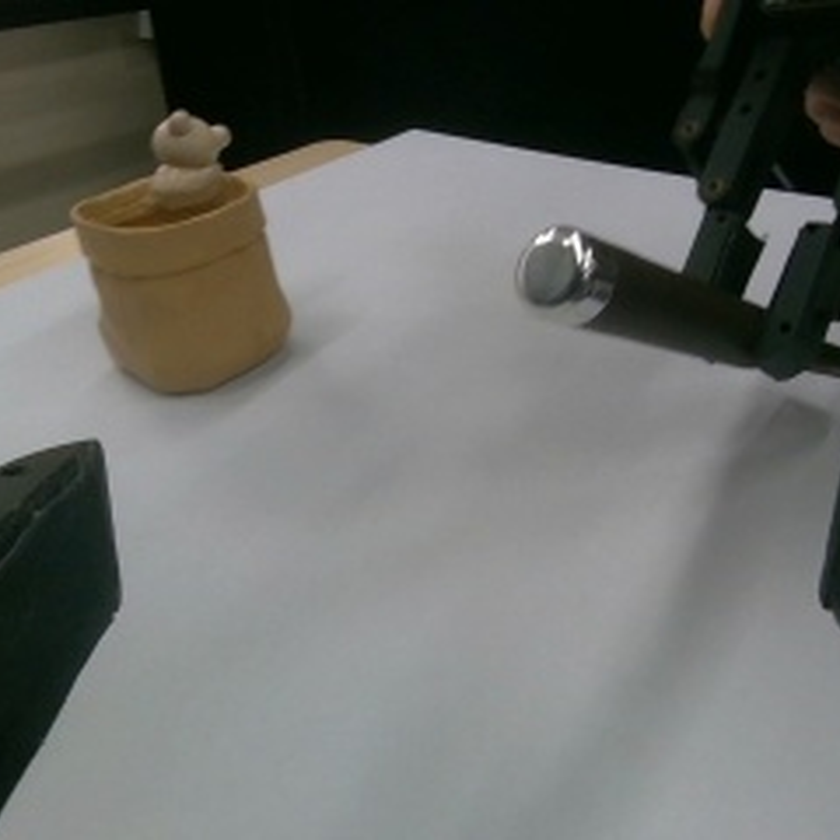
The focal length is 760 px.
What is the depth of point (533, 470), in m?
0.288
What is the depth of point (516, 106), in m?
1.074
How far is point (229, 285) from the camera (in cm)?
31.8
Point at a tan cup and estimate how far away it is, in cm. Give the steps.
Position in the image: (194, 306)
Edge pixels: (101, 303), (271, 259)
Apparent size = √((271 - 101)² + (303 - 259)²) = 176 px
Real size ≈ 7.3 cm
Depth = focal length × real size / apparent size = 760 × 7.3 / 176 = 31.5 cm
